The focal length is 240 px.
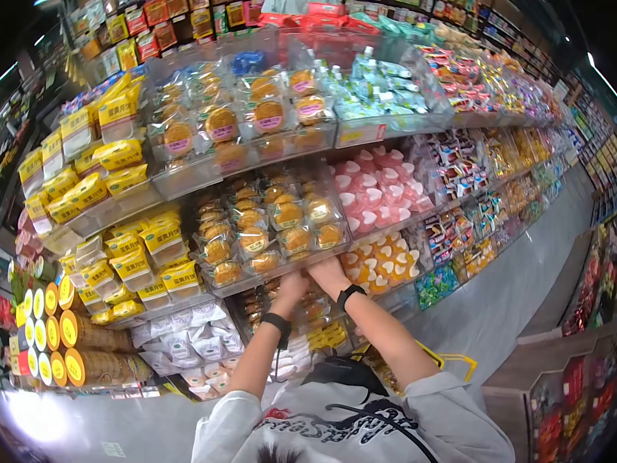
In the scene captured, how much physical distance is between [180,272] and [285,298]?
0.744 feet

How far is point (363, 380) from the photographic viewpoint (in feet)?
1.388

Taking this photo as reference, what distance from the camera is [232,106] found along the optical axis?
1.004 feet

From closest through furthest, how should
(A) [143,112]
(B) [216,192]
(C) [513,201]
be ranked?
1. (A) [143,112]
2. (B) [216,192]
3. (C) [513,201]

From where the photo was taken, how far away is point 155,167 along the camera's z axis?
0.967 ft

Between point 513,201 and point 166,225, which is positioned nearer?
point 166,225

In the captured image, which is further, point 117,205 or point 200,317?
point 200,317

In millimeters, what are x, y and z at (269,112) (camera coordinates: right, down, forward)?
(-55, -172, 308)

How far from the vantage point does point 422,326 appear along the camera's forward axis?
1.387 meters

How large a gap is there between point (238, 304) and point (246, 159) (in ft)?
1.345

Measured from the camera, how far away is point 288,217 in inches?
17.69

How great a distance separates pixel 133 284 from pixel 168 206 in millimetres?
163

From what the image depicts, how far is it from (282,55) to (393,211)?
1.519 feet

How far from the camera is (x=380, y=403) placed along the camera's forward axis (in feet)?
0.891

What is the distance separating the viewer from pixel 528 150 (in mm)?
766

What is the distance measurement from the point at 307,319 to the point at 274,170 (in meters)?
0.378

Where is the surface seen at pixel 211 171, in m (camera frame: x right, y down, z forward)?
(-0.151, -0.094, 0.340)

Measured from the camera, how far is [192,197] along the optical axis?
43.0 centimetres

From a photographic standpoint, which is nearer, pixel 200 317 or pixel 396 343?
pixel 396 343

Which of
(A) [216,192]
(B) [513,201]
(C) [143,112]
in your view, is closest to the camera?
(C) [143,112]

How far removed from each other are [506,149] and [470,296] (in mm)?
1164

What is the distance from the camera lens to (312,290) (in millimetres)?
631

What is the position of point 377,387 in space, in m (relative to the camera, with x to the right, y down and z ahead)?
(0.161, 0.364, 0.451)
